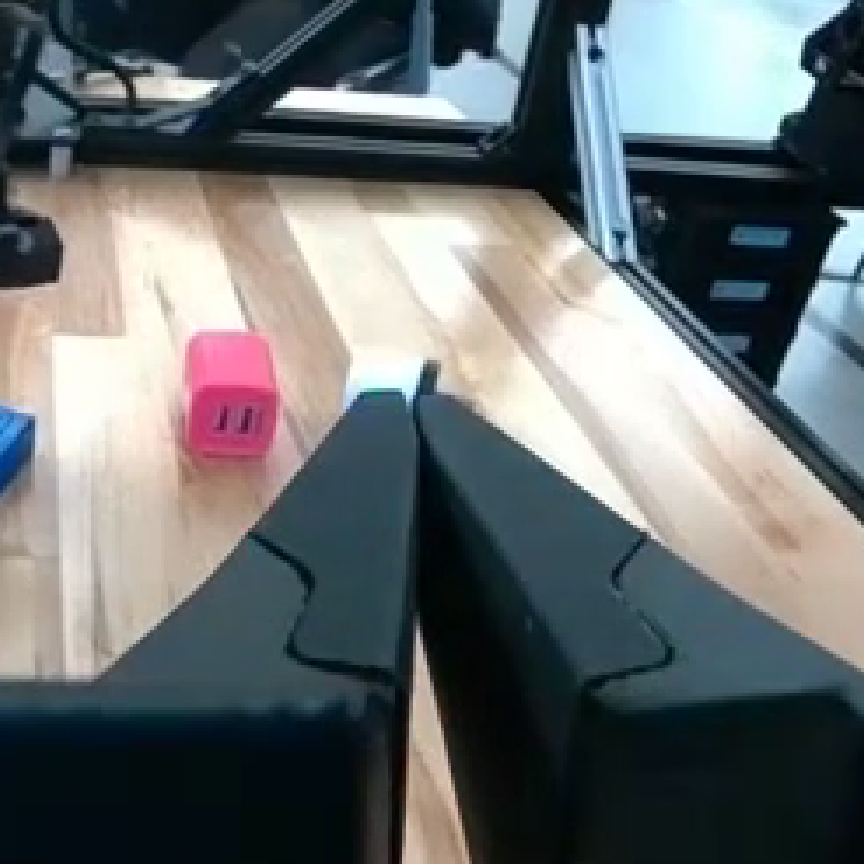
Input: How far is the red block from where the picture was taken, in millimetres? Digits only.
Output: 417
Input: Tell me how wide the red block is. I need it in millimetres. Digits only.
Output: 34
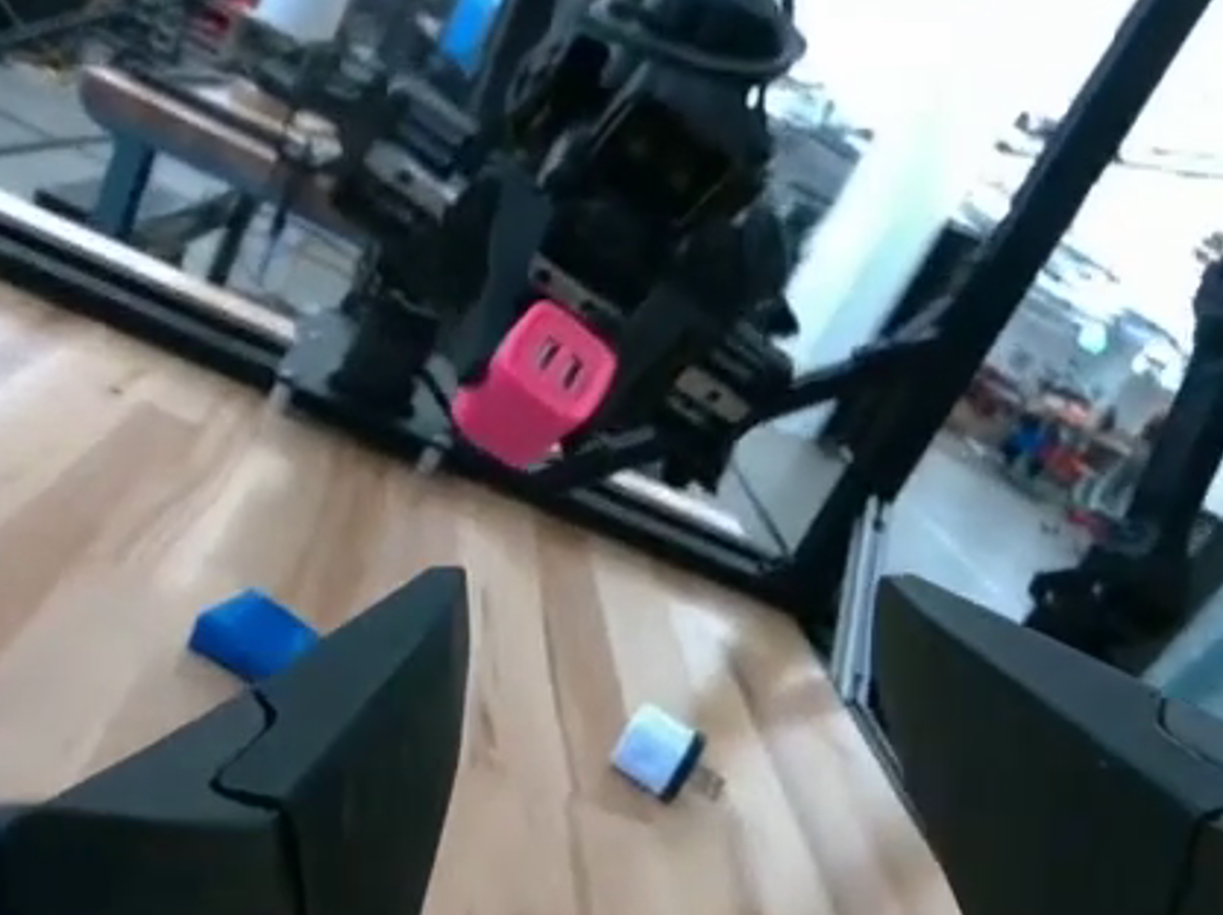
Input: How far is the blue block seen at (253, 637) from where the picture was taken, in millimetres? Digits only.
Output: 370
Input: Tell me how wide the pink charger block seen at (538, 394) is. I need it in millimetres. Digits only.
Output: 31
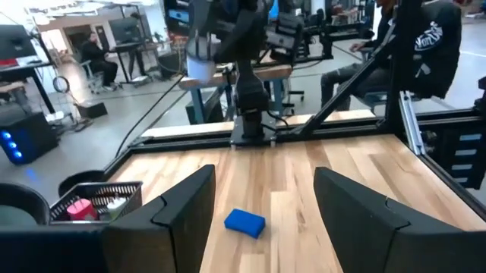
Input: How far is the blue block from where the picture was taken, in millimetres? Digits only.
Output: 404
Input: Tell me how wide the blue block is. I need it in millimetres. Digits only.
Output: 33
